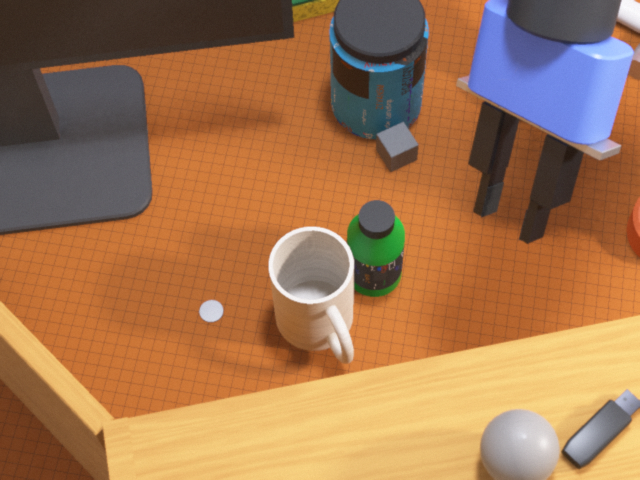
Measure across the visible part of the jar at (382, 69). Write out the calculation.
Physical size ≈ 8.4 cm
Edge pixels: (330, 69), (424, 69)
Apparent size = 424 - 330 = 94 px
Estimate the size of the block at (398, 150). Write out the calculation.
Physical size ≈ 3.7 cm
Edge pixels: (388, 129), (405, 164)
Apparent size = √((405 - 388)² + (164 - 129)²) = 39 px
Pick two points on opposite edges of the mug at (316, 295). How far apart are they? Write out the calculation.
Physical size ≈ 6.5 cm
Edge pixels: (273, 295), (352, 295)
Apparent size = 352 - 273 = 79 px
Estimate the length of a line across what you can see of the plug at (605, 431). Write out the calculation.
Physical size ≈ 1.7 cm
Edge pixels: (591, 417), (613, 439)
Apparent size = √((613 - 591)² + (439 - 417)²) = 31 px
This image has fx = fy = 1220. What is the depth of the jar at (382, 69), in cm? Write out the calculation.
Distance = focal length × physical size / apparent size = 1220 × 8.4 / 94 = 109.0 cm
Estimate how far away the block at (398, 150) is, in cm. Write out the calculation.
Distance = focal length × physical size / apparent size = 1220 × 3.7 / 39 = 115.7 cm
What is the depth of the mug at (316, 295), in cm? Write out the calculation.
Distance = focal length × physical size / apparent size = 1220 × 6.5 / 79 = 100.4 cm
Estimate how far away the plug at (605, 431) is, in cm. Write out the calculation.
Distance = focal length × physical size / apparent size = 1220 × 1.7 / 31 = 66.9 cm
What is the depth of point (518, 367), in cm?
70.8
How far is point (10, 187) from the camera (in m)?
1.133
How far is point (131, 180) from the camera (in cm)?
113.4
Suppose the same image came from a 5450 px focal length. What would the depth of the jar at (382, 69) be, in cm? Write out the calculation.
Distance = focal length × physical size / apparent size = 5450 × 8.4 / 94 = 487.0 cm
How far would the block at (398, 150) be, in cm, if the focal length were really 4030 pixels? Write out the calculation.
Distance = focal length × physical size / apparent size = 4030 × 3.7 / 39 = 382.3 cm
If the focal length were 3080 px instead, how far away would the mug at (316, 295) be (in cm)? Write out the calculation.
Distance = focal length × physical size / apparent size = 3080 × 6.5 / 79 = 253.4 cm
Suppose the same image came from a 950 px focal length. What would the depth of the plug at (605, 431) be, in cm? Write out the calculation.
Distance = focal length × physical size / apparent size = 950 × 1.7 / 31 = 52.1 cm
